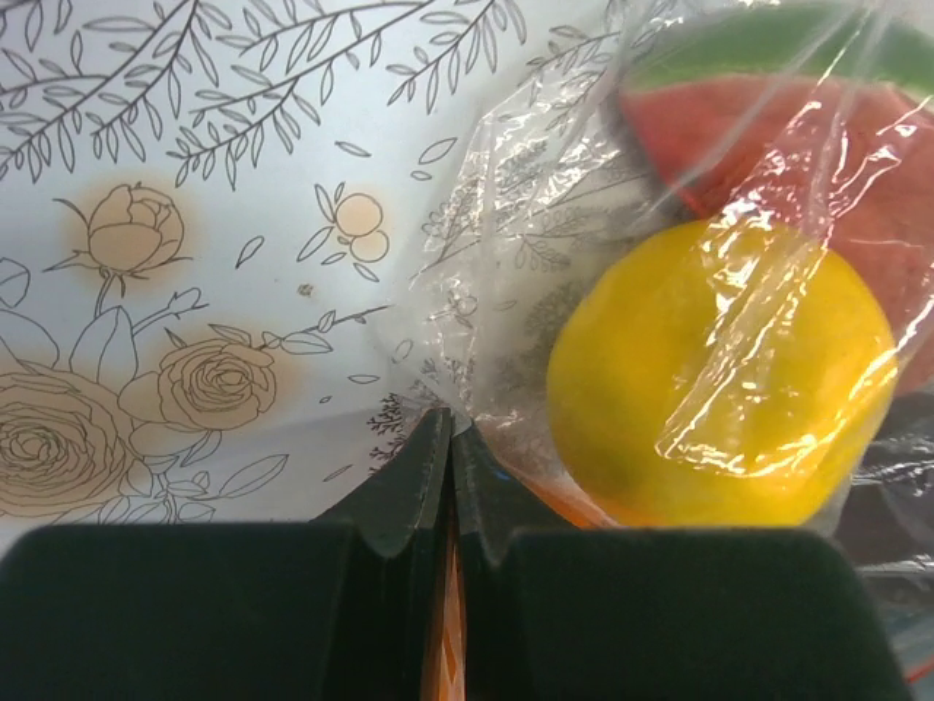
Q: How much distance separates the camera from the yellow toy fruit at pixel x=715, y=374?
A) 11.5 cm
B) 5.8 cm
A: A) 11.5 cm
